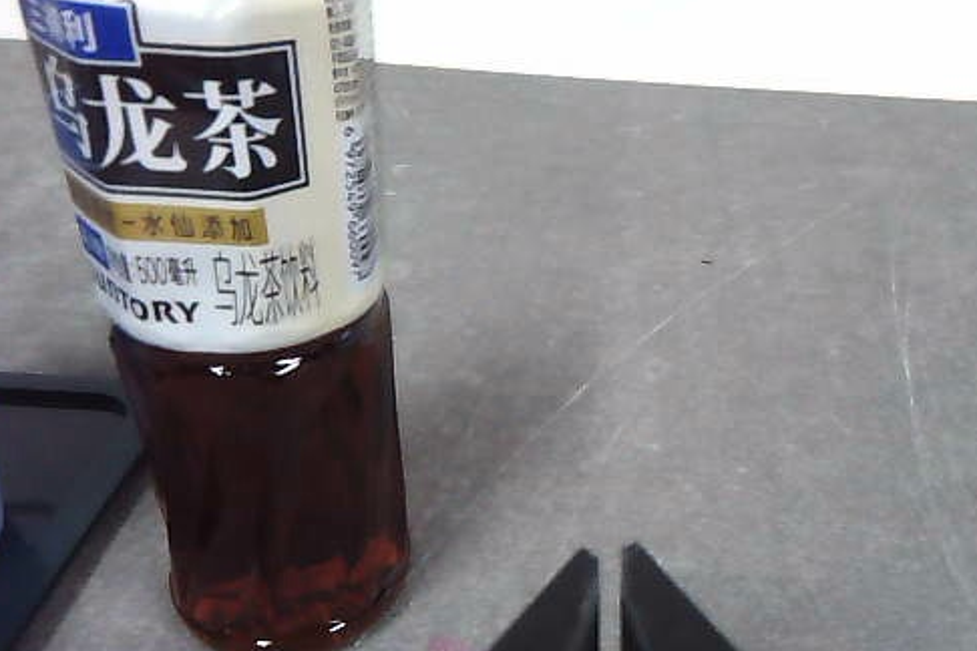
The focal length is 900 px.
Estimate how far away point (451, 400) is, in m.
0.346
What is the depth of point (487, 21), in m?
0.664
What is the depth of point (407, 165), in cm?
53.1
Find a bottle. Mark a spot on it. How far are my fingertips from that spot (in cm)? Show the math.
Where the fingertips would meet: pixel (612, 578), depth ≈ 12.3 cm
Bottle: pixel (198, 13), depth ≈ 15.2 cm
Forward = object depth − fingertip depth = 15.2 − 12.3 = 2.9 cm
Right of the fingertips ≈ -6.9 cm
Down from the fingertips ≈ -8.8 cm
Distance = √(forward² + right² + down²) = √(2.9² + (-6.9)² + (-8.8)²) = 11.6 cm
